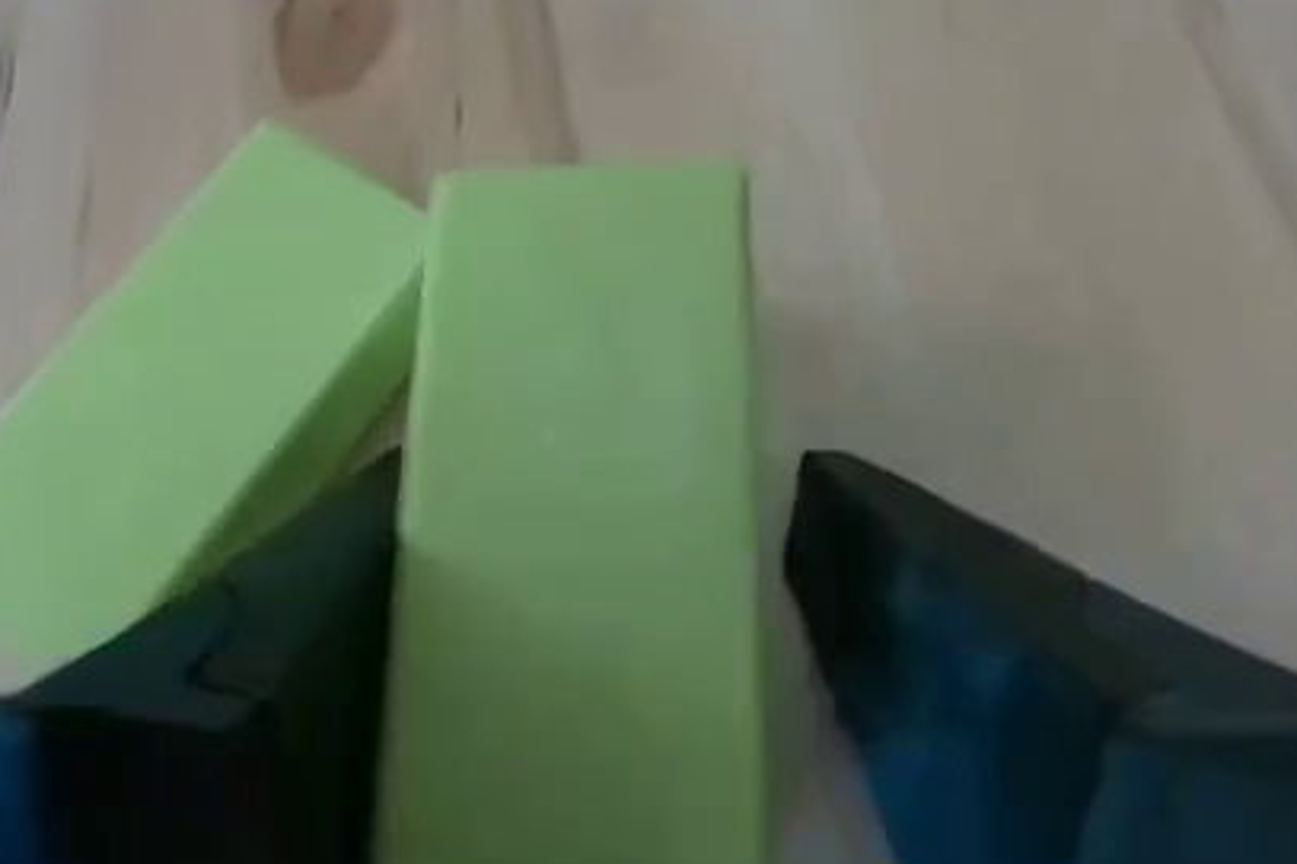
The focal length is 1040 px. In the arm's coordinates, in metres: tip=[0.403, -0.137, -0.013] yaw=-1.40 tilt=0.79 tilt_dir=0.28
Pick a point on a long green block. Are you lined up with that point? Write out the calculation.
Long green block: at (575, 505)
Going straight down, the gripper lands at: (631, 498)
Offset right in the picture ≈ -0.004 m
Offset up in the picture ≈ -0.008 m
Picture right, in the arm's axes = (cos(yaw), sin(yaw)) = (cos(-1.40), sin(-1.40)) = (0.170, -0.985)
Picture up, in the arm's axes = (-sin(yaw), cos(yaw)) = (0.985, 0.170)
Move = offset right · picture right + offset up · picture up = -0.004 · (0.170, -0.985) + (-0.008) · (0.985, 0.170) = (-0.009, 0.003) m
Goal = tip + move = (0.403, -0.137) + (-0.009, 0.003) = (0.394, -0.134) m
Distance to move = √((-0.009)² + 0.003²) = 0.009 m
Lined up (within 0.02 m)? 0.009 < 0.02, so yes
